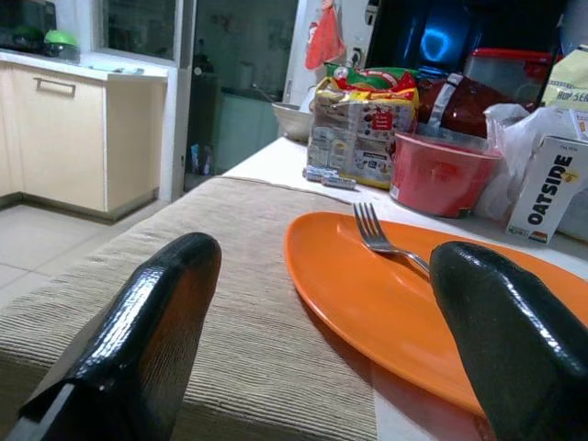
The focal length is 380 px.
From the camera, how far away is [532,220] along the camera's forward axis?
0.41 m

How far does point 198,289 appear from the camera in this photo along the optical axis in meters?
0.09

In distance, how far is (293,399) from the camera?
0.500 ft

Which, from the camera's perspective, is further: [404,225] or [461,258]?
[404,225]

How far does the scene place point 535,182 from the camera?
1.305 feet

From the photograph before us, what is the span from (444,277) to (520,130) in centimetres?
37.9

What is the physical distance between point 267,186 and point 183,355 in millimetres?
355

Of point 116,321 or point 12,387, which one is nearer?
point 116,321

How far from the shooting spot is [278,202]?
0.38 metres

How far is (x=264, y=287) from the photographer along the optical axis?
0.23 m

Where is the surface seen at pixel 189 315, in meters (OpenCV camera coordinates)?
(-0.023, 0.020, 0.079)

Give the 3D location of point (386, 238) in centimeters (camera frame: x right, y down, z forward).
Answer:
(7.6, 1.5, 32.1)

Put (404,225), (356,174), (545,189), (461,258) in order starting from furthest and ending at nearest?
1. (356,174)
2. (545,189)
3. (404,225)
4. (461,258)

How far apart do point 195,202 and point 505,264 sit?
0.963 ft

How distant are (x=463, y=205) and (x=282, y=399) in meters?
0.36

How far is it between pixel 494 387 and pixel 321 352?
11.5 centimetres

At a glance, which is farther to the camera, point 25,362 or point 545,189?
point 545,189

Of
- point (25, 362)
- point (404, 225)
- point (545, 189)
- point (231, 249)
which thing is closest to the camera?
point (25, 362)

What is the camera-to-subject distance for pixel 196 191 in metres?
0.37

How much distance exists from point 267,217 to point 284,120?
1.499ft

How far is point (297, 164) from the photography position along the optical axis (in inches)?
22.31

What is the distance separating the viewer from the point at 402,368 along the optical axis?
15.8 centimetres

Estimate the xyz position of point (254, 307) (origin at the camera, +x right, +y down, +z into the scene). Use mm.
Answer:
(-24, 48, 206)
